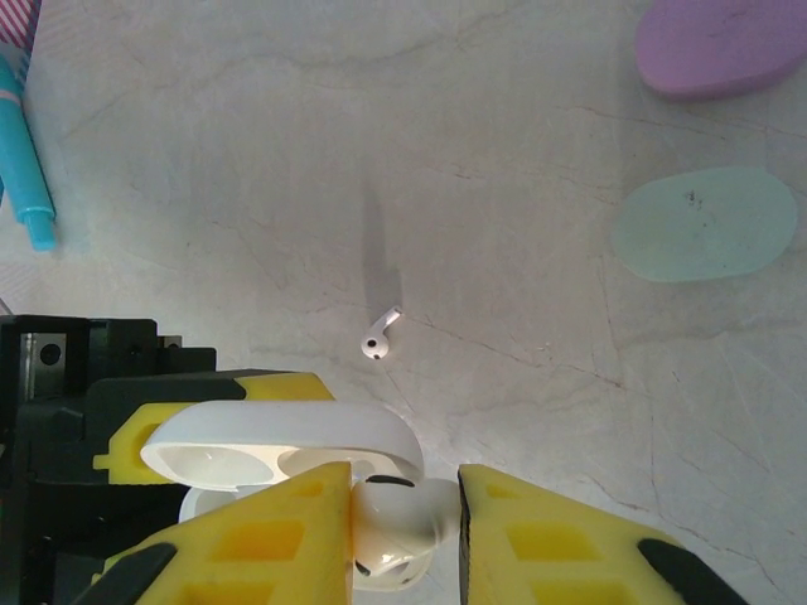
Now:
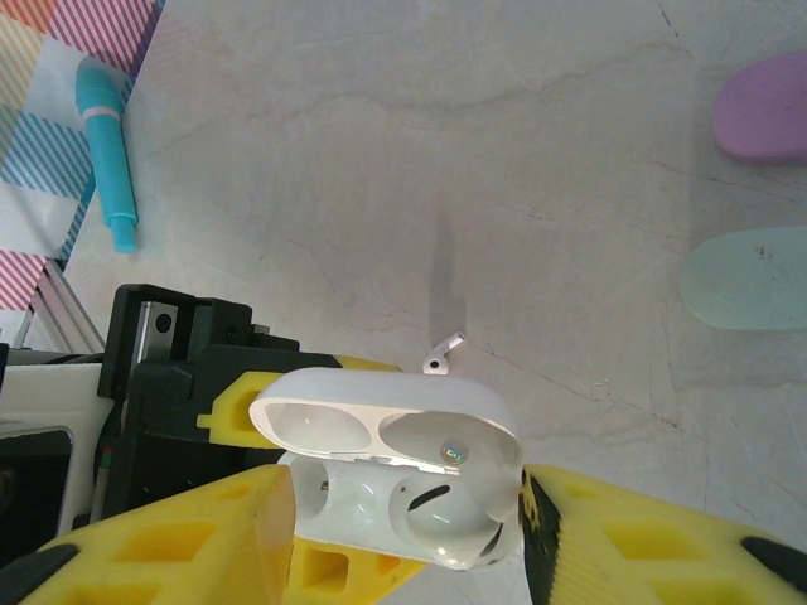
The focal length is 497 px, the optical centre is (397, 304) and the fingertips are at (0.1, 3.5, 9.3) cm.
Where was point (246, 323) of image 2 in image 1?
[151, 338]
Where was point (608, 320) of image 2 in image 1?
[545, 281]
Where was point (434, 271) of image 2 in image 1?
[365, 244]
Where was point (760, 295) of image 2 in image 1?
[693, 244]
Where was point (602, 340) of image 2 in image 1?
[540, 303]
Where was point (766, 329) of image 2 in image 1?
[700, 279]
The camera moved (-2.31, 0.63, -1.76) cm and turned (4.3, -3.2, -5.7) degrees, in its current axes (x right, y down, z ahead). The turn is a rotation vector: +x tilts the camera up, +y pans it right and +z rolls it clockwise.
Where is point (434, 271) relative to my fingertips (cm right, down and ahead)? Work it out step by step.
In image 1: (365, 244)
Lens distortion: small
Corrected for the turn = (365, 244) rotated by (-4.3, 3.2, 5.7) degrees = (397, 280)
Disparity in x = 397 − 434 = -37 px
Pixels from centre = 397 − 397 = 0 px
Depth = (focal length × move right − pixels from centre × move ahead) / disparity = (497 × (-2.31) − 0 × (-1.76)) / (-37) = (-1148.07 − 0) / (-37) = -1148.07 / (-37) = 31.0 cm
Right of the camera = (x − centre x) × depth / focal length = (434 − 397) × 31.0 / 497 = 2.3 cm
Down from the camera = (y − centre y) × depth / focal length = (271 − 304) × 31.0 / 497 = -2.1 cm
From the fingertips = (right, down, depth) − fingertips = (2.3, -2.1, 31.0) − (0.1, 3.5, 9.3) = (2.2, -5.6, 21.7) cm
Between the fingers? no
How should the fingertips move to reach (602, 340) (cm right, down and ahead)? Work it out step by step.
In image 1: (540, 303)
Lens distortion: small
Corrected for the turn = (540, 303) rotated by (-4.3, 3.2, 5.7) degrees = (569, 357)
Disparity in x = 569 − 602 = -33 px
Pixels from centre = 569 − 397 = 172 px
Depth = (focal length × move right − pixels from centre × move ahead) / disparity = (497 × (-2.31) − 172 × (-1.76)) / (-33) = (-1148.07 − (-302.72)) / (-33) = -845.35 / (-33) = 25.6 cm
Right of the camera = (x − centre x) × depth / focal length = (602 − 397) × 25.6 / 497 = 10.6 cm
Down from the camera = (y − centre y) × depth / focal length = (340 − 304) × 25.6 / 497 = 1.9 cm
From the fingertips = (right, down, depth) − fingertips = (10.6, 1.9, 25.6) − (0.1, 3.5, 9.3) = (10.5, -1.6, 16.3) cm
Between the fingers? no
